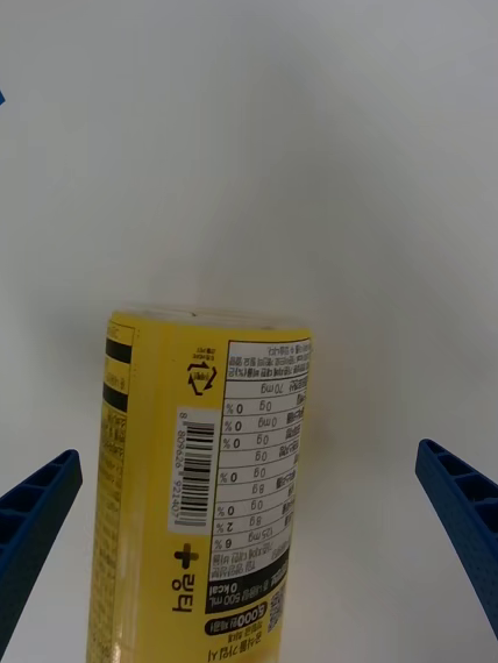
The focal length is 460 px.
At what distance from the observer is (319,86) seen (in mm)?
165

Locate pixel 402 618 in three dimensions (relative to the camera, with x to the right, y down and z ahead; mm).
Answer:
(57, 108, 171)

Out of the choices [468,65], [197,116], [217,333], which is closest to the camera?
[217,333]

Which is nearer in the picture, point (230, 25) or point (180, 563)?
point (180, 563)

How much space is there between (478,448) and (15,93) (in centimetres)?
23.2

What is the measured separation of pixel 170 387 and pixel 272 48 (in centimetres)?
13.4

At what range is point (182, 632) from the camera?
12.1 cm

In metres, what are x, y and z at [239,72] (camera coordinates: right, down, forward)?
(-0.004, -0.098, 0.171)

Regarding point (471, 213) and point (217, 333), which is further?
point (471, 213)

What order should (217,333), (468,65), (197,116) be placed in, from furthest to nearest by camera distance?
(197,116) > (468,65) > (217,333)

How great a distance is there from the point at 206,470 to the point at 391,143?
0.418 ft

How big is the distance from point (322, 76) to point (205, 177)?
5.6cm

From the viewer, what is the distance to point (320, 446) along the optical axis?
6.81 inches

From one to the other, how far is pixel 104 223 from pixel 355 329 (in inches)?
4.28

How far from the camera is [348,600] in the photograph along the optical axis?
174 mm

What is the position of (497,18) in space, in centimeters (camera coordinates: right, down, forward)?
(8.4, -10.6, 15.2)

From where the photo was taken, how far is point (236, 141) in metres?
0.17

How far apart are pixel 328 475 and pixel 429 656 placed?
77 mm

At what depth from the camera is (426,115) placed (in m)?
0.16

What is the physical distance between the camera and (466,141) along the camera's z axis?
0.513ft

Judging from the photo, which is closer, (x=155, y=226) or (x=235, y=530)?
(x=235, y=530)

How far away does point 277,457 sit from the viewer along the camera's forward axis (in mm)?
126

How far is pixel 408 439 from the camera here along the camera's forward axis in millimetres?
166
